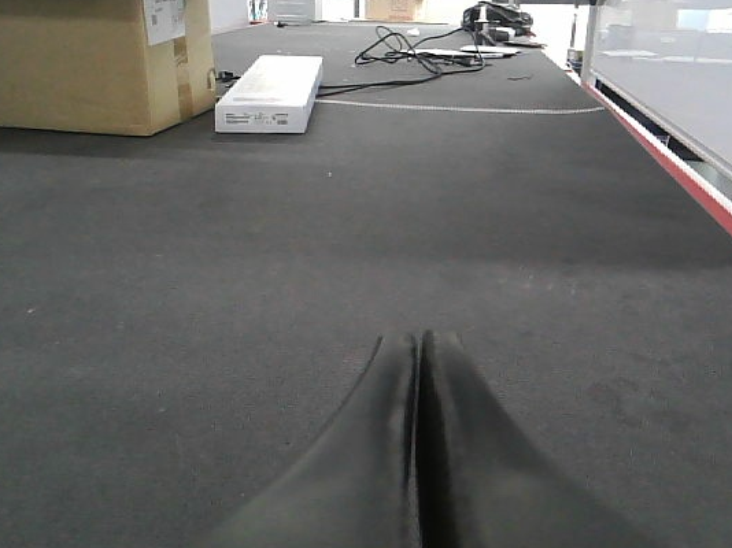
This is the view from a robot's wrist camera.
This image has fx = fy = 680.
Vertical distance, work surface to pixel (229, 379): 0.0 cm.
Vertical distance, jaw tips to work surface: 18.5 cm.
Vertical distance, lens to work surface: 25.4 cm.
